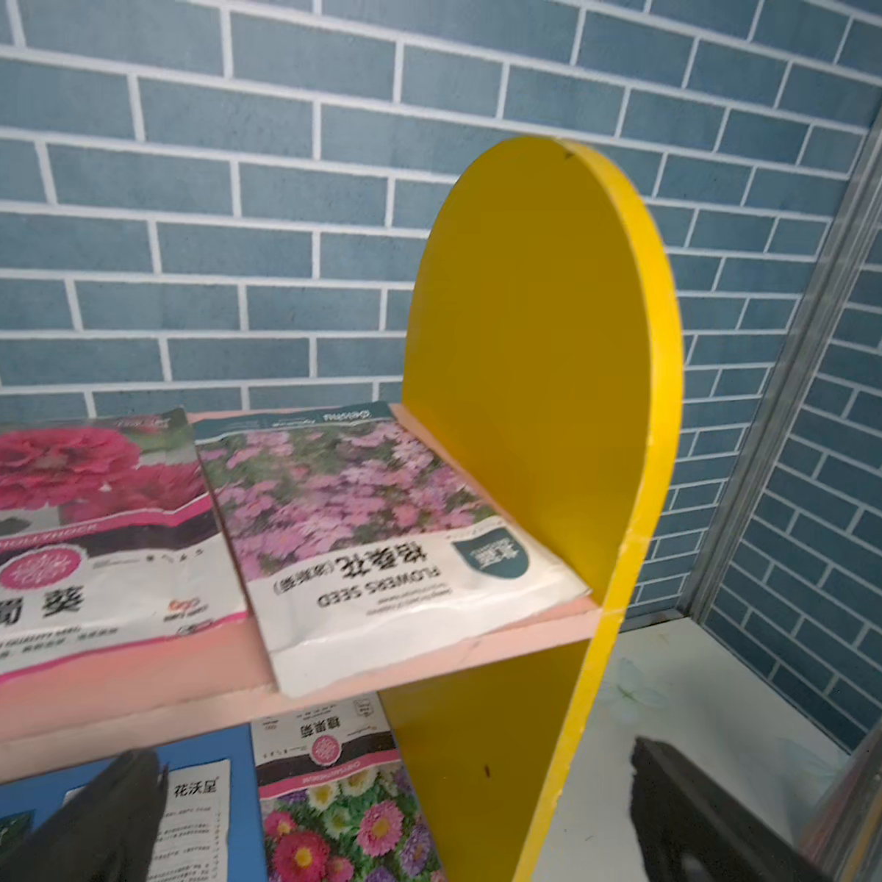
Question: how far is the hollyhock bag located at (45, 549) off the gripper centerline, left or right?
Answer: Left by 0.122 meters

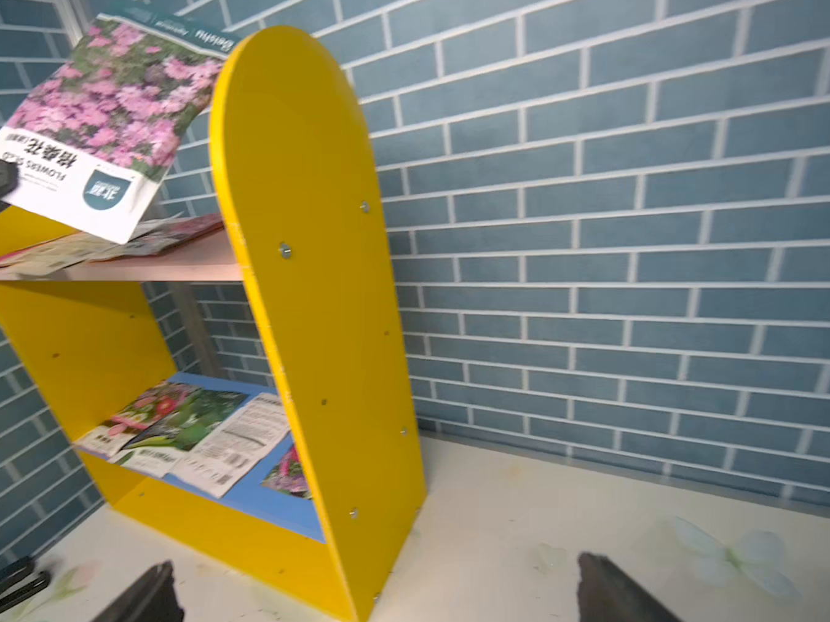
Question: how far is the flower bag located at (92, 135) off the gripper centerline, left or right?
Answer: Left by 0.185 meters

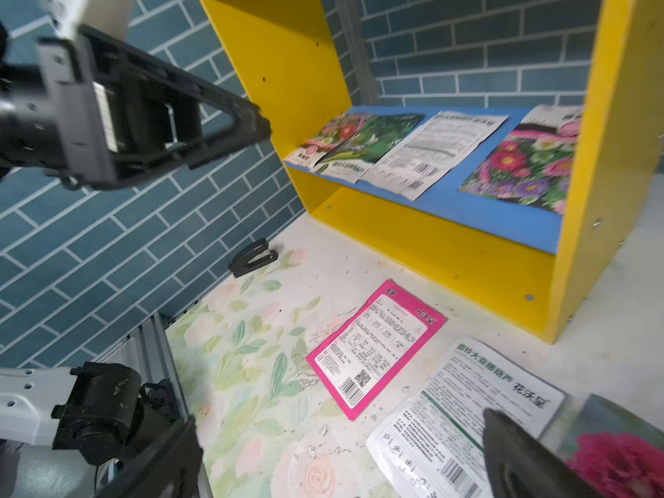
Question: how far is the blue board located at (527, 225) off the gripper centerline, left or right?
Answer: Right by 0.176 meters

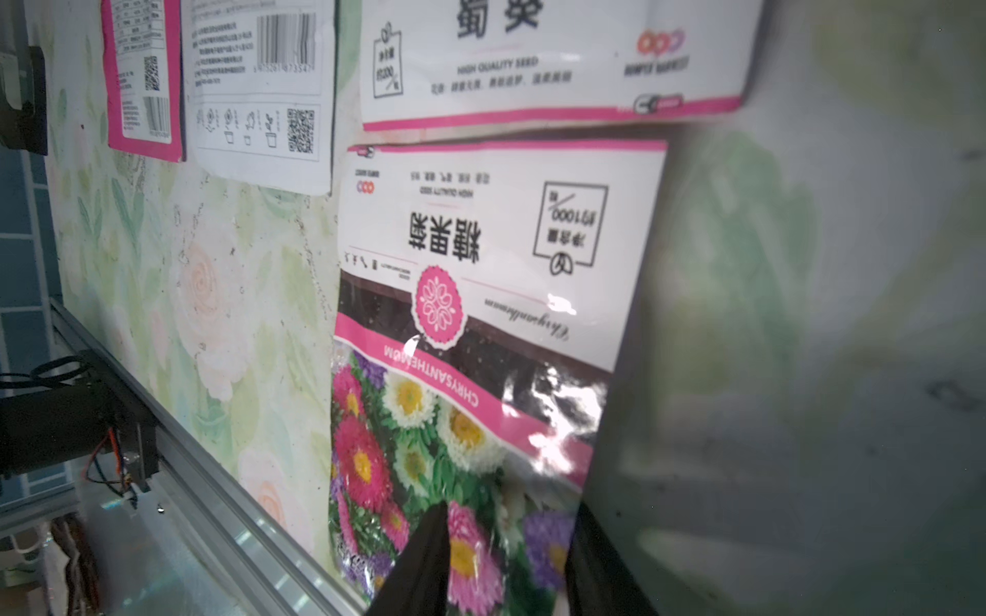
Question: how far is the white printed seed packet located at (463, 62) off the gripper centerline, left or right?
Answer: Left by 0.010 meters

